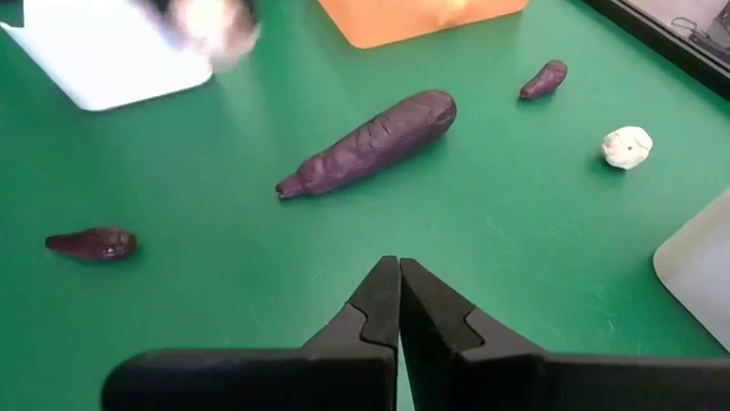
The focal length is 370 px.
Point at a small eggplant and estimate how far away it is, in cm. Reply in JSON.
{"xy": [97, 244], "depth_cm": 24.3}
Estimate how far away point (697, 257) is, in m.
0.23
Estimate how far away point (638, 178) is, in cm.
31.0
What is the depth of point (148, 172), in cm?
29.6
